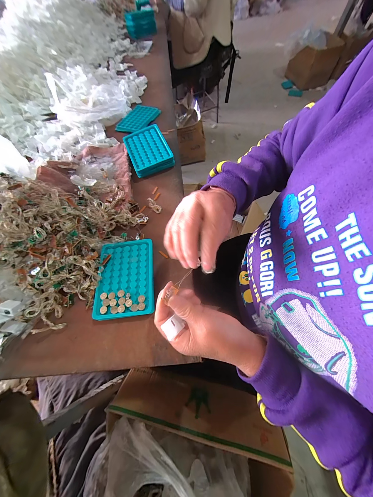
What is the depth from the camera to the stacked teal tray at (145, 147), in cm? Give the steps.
Opposite edges: (139, 130), (157, 173)
Physical size parallel to the image plane ≈ 11.8 cm
Size in the image = √((157 - 139)² + (173 - 130)²) = 47 px
Focal length ≈ 170 px
Distance = focal length × physical size / size in the image = 170 × 11.8 / 47 = 42.7 cm
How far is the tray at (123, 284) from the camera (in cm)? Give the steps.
Opposite edges: (124, 242), (124, 317)
Physical size parallel to the image plane ≈ 13.3 cm
Size in the image = 317 - 242 = 75 px
Distance = focal length × physical size / size in the image = 170 × 13.3 / 75 = 30.1 cm
